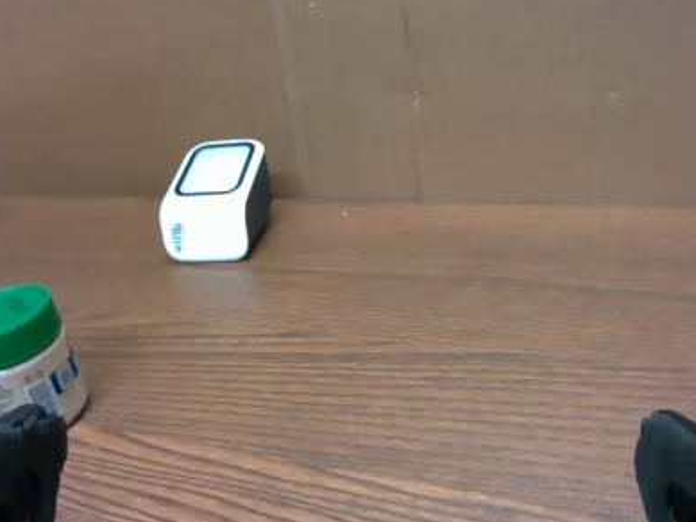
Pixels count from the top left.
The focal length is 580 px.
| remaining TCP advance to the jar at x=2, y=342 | 21 centimetres |
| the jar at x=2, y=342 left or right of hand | left |
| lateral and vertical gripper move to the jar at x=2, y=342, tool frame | left: 21 centimetres, down: 13 centimetres |
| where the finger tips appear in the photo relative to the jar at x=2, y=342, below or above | below |
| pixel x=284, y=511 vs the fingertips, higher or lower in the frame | lower |
